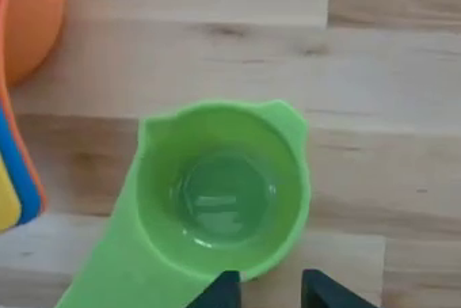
How far does the green measuring cup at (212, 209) sit to either side of the jaws? (in centimeters)
Left by 1.9cm
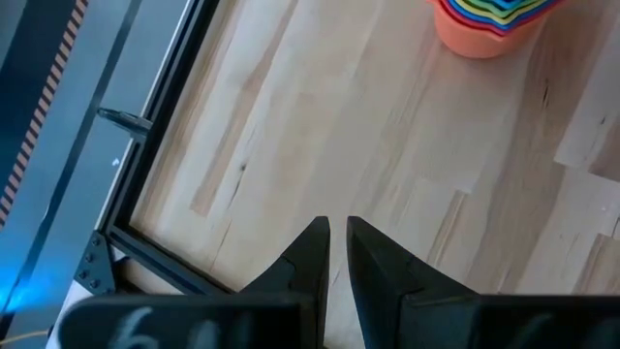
How far does the orange cup sit to either side of the jaws? (in centimeters)
Right by 11.2cm
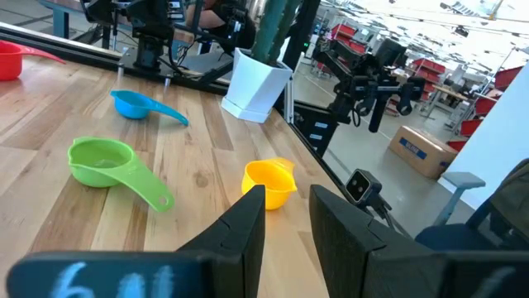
How far does the small orange plastic measuring cup at (269, 172) sit to either side of the jaws? (in centimeters)
Left by 0.7cm
